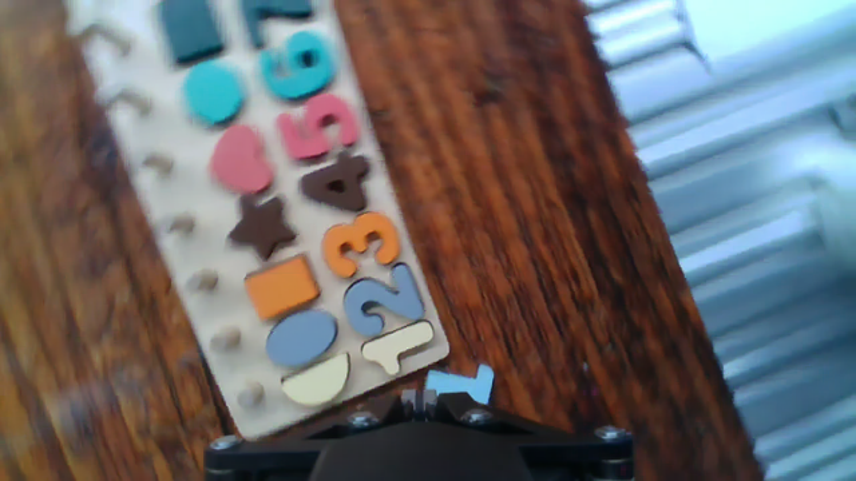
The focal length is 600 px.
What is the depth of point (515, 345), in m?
0.395
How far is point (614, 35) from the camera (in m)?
0.391
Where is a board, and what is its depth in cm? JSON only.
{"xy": [162, 213], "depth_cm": 37.1}
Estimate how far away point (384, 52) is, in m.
0.384
